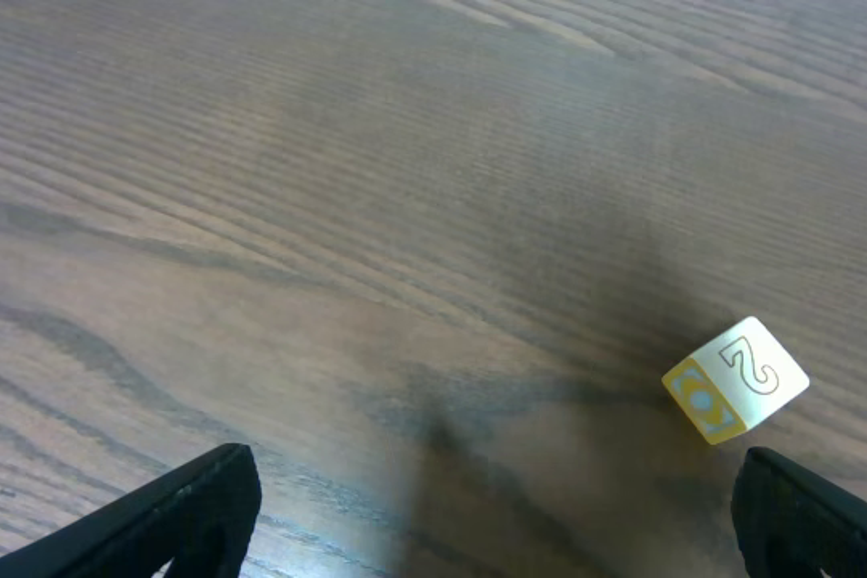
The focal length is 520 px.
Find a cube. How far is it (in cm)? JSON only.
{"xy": [739, 378], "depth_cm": 17.1}
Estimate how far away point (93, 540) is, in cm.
6.0
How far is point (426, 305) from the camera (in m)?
0.212
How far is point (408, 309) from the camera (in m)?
0.211
